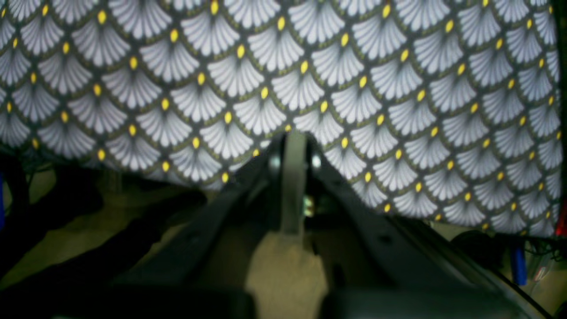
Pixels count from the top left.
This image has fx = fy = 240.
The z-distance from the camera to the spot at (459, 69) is 151 mm.
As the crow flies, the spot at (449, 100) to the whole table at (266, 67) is 120 mm.
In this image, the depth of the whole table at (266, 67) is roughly 146 mm.
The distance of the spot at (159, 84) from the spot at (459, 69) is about 187 mm.
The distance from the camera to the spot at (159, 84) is 146 mm.
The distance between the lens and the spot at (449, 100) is 156 mm.
